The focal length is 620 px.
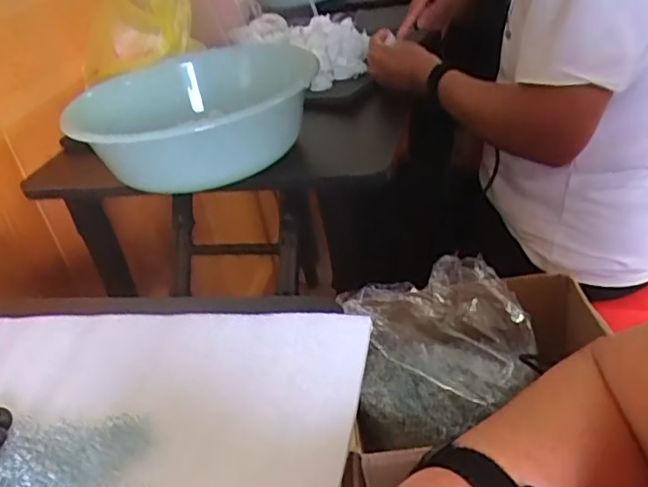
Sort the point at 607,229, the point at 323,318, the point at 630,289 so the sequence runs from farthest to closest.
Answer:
the point at 630,289, the point at 607,229, the point at 323,318

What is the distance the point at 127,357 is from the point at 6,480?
111 millimetres

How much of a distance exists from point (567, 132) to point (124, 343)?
19.75 inches

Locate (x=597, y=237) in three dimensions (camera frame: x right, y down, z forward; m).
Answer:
(0.343, -0.008, 0.772)

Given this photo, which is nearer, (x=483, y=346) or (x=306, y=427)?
(x=306, y=427)

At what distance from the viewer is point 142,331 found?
465 millimetres

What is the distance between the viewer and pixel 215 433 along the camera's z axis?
1.230 feet

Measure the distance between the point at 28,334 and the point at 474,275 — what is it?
1.521ft

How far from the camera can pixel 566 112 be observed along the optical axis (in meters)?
0.637

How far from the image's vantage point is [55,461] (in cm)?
37.3

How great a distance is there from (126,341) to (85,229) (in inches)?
16.26

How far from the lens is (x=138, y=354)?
44.6 cm

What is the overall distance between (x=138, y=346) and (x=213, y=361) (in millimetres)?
67

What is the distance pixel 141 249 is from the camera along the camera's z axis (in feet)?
3.687

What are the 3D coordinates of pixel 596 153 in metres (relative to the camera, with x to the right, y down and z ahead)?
(0.321, -0.106, 0.727)

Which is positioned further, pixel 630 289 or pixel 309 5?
pixel 309 5

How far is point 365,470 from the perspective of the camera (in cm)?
56.1

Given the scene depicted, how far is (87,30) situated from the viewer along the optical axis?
0.888 meters

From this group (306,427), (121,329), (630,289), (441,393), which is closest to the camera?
(306,427)

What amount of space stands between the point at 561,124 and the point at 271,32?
0.592 metres

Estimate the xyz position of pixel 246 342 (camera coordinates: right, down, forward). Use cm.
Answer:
(-5.4, 7.0, 43.2)

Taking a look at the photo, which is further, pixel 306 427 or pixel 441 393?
pixel 441 393

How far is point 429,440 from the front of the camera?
2.141 ft
